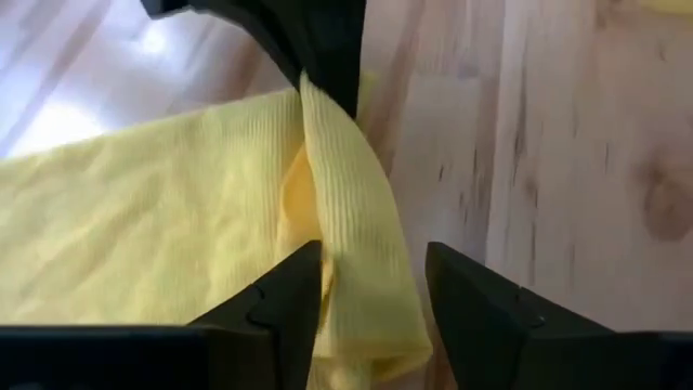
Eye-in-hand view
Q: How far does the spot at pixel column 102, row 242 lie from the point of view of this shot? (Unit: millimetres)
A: It's roughly 161 millimetres from the lens.
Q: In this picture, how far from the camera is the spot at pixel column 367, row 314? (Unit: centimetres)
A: Close to 11.3 centimetres.
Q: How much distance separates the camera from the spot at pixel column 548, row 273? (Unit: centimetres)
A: I'd estimate 13.2 centimetres.
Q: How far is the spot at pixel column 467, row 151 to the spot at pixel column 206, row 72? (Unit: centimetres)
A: Roughly 15.1 centimetres in a straight line.
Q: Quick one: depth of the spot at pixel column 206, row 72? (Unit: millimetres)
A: It's roughly 201 millimetres from the lens.
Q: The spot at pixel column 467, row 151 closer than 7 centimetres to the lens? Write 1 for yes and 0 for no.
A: 0
